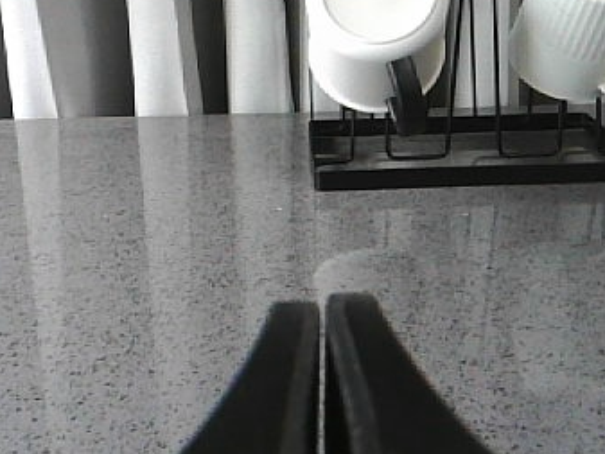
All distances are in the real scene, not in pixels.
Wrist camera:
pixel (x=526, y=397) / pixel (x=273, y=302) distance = 13.8 cm
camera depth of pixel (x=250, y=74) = 77.5 cm
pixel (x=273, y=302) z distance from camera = 44.5 cm
